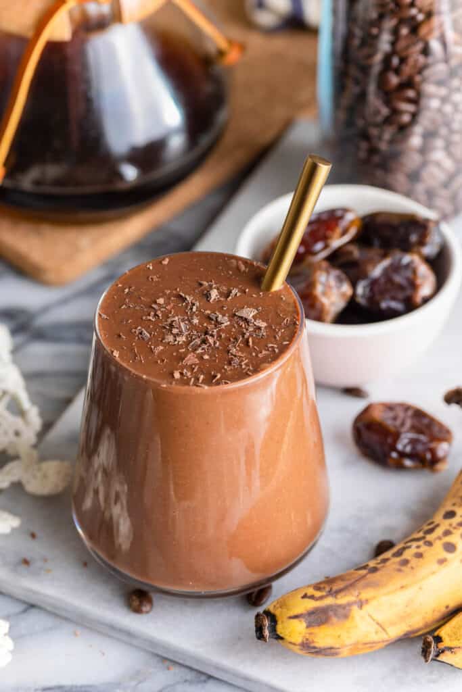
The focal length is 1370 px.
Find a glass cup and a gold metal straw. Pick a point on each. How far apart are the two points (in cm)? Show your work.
Glass cup: at (200, 474), depth ~ 47.2 cm
Gold metal straw: at (296, 220), depth ~ 47.5 cm
Offset across the image ~ 9.4 cm
Depth offset = 47.5 - 47.2 = 0.3 cm
Total distance = sqrt(offset across the image**2 + depth offset**2) = sqrt(9.4**2 + 0.3**2) = 9.4 cm
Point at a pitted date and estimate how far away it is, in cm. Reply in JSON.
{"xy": [322, 236], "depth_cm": 59.8}
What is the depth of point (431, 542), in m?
0.508
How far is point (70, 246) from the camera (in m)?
0.681
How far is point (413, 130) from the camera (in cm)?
65.2
